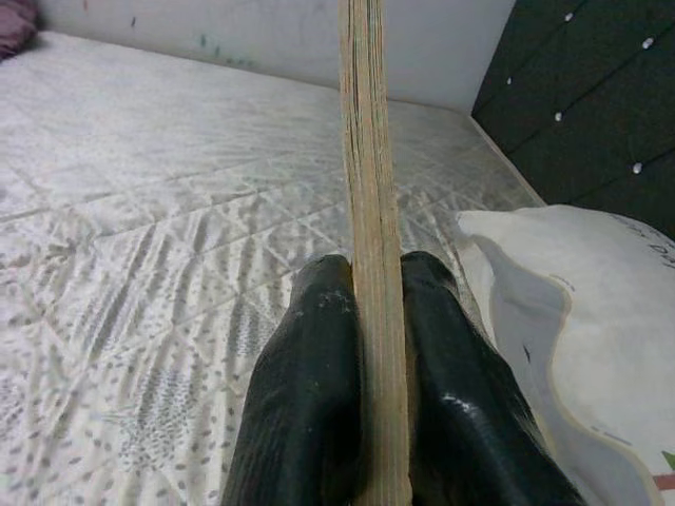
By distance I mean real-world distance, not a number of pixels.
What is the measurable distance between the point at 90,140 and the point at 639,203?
969mm

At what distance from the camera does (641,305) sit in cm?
45.9

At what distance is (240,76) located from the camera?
1.188m

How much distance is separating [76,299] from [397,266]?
528 millimetres

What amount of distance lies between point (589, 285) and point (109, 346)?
21.30 inches

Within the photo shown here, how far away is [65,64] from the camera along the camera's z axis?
3.261 feet

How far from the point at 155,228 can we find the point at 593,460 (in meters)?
0.593

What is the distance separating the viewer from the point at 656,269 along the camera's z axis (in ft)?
1.642

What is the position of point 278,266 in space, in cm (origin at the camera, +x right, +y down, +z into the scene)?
(-8.6, 2.0, 61.5)

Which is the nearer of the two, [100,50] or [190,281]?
[190,281]

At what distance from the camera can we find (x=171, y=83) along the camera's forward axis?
104.1cm

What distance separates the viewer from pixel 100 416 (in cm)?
40.0

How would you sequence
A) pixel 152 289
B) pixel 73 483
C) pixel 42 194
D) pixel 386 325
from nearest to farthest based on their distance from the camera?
pixel 386 325, pixel 73 483, pixel 152 289, pixel 42 194

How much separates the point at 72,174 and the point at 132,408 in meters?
0.442

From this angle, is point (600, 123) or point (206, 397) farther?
point (600, 123)

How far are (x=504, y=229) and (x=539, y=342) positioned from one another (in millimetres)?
194

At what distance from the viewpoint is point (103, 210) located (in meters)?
0.628

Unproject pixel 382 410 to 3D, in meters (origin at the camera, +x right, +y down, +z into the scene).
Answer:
(0.007, 0.024, 0.065)

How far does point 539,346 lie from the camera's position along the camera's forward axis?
1.603 feet

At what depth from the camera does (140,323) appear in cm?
49.0

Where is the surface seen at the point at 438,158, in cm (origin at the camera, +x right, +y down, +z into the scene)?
(23.7, -22.5, 103.2)

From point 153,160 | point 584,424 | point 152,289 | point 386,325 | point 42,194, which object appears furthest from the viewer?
point 153,160

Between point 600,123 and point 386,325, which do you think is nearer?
point 386,325
